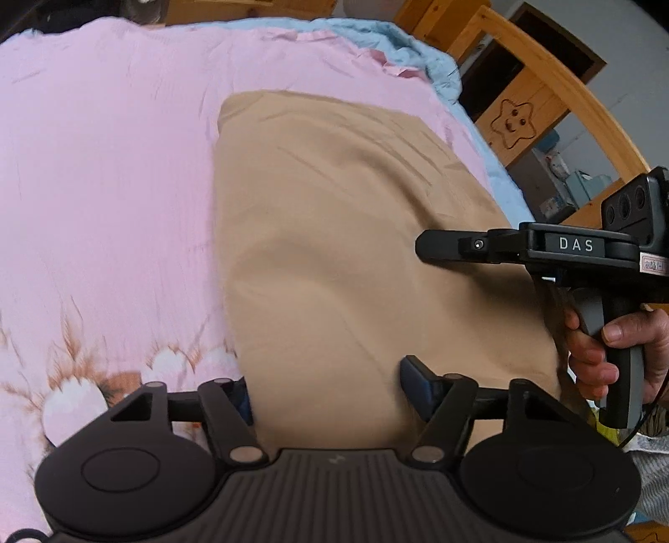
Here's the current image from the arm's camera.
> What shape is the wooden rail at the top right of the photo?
It is a long, gently curved bar.
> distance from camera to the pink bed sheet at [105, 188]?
It's 17.5 cm away.
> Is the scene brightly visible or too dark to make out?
Brightly visible
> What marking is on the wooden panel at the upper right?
A smiling star
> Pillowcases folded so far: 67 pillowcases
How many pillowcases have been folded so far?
So far, 67 pillowcases have been folded.
